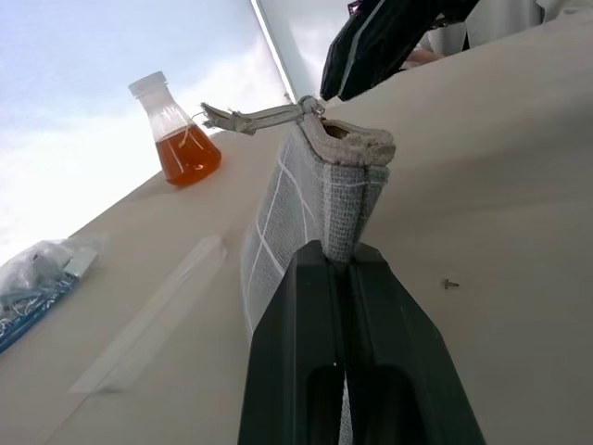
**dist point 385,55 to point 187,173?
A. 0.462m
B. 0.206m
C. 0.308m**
A.

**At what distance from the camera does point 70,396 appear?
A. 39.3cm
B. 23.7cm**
B.

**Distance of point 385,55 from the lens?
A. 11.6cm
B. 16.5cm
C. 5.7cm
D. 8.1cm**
B.

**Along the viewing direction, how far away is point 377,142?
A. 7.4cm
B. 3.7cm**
A.

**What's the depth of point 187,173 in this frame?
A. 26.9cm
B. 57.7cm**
B.

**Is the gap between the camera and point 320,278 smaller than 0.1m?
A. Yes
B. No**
A.

